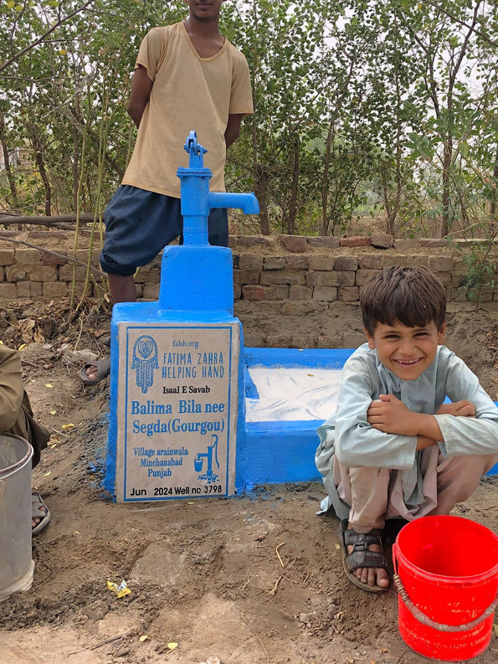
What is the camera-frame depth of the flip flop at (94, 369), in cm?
329.3
